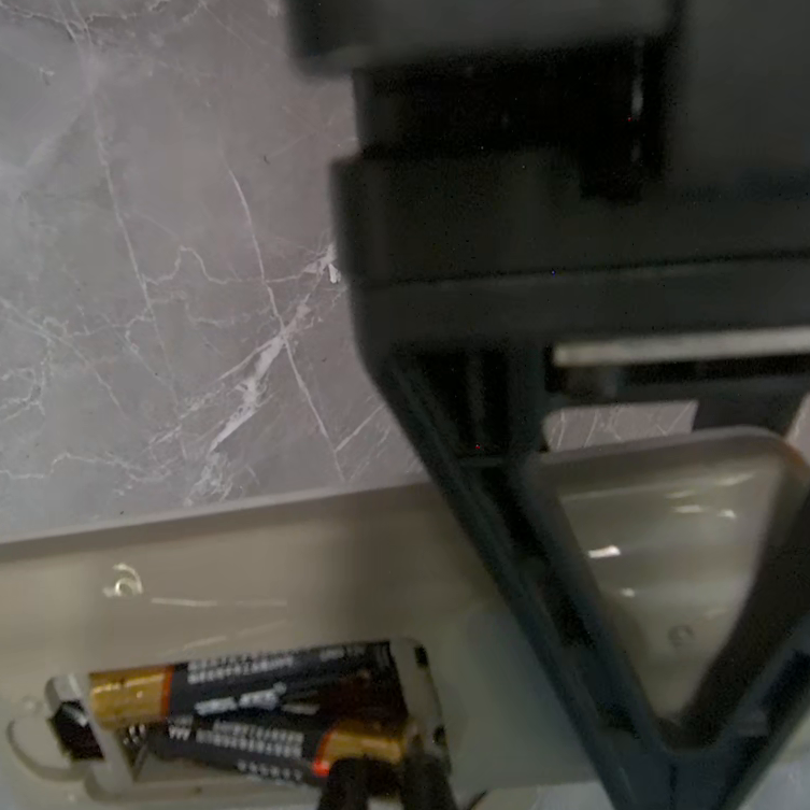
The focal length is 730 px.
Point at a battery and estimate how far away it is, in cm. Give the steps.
Location: (241, 683)
Edge pixels: (87, 702), (392, 665)
Size in the image = sqrt((392 - 87)^2 + (702 - 665)^2) = 307 px
Real size ≈ 4.5 cm
Depth = focal length * real size / size in the image = 730 * 4.5 / 307 = 10.7 cm
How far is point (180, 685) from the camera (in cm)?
10.3
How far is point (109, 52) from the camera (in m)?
0.275
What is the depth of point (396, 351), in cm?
6.0
